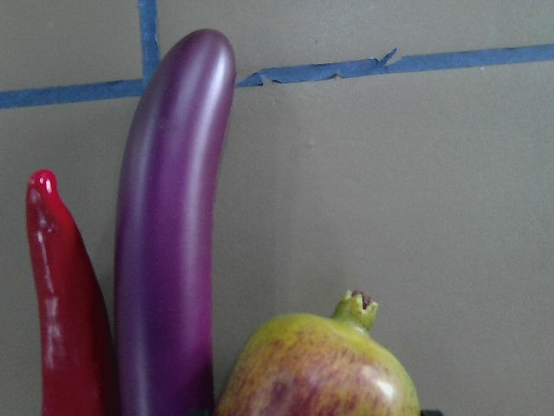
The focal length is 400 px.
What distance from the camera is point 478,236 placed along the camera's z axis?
0.685 feet

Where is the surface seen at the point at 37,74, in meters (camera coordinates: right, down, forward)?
(-0.130, -0.072, 0.216)

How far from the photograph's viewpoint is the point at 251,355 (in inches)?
5.60

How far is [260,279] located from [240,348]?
34 mm

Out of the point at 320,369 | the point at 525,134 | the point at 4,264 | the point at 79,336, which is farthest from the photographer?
the point at 525,134

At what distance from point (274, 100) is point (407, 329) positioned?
0.452ft

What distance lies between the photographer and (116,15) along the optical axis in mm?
225

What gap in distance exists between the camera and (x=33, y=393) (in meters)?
0.186

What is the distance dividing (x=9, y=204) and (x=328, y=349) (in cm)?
17.6

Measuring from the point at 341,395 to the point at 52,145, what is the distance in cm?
18.7

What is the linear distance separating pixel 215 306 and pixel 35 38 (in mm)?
178

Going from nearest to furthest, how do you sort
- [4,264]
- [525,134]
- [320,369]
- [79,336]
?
[320,369] → [79,336] → [4,264] → [525,134]

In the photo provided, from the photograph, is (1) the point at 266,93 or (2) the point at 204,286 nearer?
(2) the point at 204,286

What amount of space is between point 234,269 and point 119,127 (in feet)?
0.320

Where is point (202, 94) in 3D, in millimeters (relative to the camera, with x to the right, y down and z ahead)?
(-33, -51, 179)

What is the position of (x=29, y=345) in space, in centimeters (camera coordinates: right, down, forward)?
(-11.9, 6.7, 19.1)

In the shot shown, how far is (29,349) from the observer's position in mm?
190

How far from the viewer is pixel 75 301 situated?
17.0 cm

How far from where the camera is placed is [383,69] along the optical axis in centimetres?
22.5

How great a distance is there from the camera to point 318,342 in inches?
5.38

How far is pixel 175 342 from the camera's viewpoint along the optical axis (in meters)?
0.159

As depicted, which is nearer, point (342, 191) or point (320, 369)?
point (320, 369)

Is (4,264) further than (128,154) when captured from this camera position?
Yes
